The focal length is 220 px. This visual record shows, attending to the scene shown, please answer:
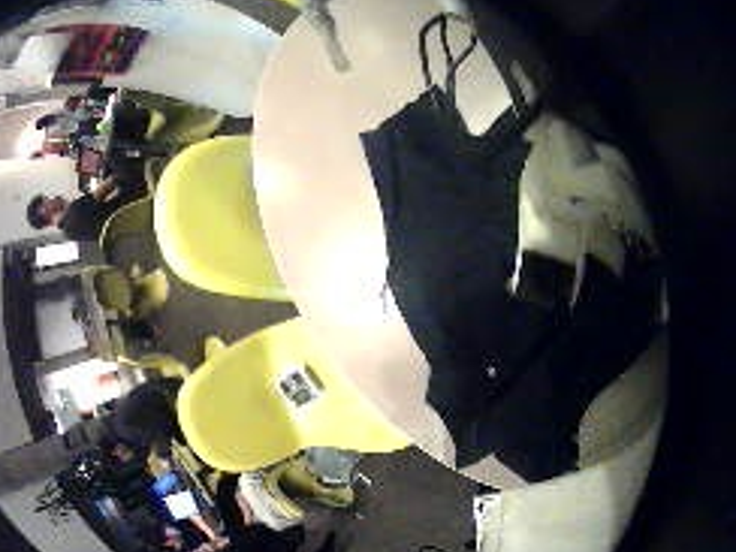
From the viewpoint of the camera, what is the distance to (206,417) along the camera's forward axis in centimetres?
46.9

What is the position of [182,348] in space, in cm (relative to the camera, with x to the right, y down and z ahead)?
(-197.0, 71.3, 179.0)

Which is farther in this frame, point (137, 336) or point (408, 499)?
point (137, 336)

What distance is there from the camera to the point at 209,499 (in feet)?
1.986

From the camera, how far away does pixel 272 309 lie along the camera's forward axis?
1342mm

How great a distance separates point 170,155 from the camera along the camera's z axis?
1300 millimetres

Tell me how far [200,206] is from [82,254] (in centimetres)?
604.5

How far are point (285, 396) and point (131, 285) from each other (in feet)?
7.429

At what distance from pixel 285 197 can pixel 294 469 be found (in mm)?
1496

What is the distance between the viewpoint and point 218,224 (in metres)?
0.424

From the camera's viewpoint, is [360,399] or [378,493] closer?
[360,399]

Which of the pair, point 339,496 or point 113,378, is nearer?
point 339,496

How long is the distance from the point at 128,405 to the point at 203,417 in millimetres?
934

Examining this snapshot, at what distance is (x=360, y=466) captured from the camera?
3.661ft

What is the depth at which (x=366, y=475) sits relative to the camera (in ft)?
3.618

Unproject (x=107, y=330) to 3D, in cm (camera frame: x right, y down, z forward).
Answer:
(-259.5, 37.4, 122.4)

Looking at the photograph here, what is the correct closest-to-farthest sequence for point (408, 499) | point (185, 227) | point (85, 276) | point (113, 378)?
point (185, 227), point (408, 499), point (85, 276), point (113, 378)

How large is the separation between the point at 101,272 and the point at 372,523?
3.224 m

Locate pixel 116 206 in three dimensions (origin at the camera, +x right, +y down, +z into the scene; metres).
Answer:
(-1.516, -0.628, 0.886)

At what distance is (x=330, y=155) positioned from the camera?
311 mm

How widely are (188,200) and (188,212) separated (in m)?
0.029

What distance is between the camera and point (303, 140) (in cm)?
32.3

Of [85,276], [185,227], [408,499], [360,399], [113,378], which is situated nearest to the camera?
[185,227]
